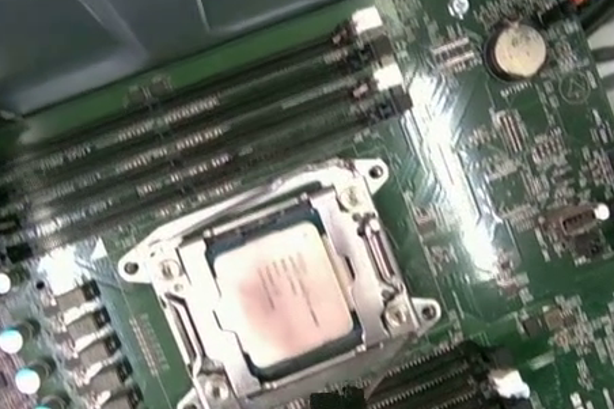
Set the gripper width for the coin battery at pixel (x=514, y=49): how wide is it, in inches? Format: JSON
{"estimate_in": 0.9}
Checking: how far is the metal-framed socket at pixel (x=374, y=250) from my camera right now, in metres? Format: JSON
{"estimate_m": 0.194}
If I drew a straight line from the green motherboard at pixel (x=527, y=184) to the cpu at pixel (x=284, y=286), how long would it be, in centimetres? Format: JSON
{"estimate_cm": 10.0}
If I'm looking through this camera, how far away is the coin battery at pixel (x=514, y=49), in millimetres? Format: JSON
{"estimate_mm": 197}
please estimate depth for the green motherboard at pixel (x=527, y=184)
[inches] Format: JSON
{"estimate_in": 8.1}
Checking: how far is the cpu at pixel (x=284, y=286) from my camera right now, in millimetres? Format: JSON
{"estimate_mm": 188}
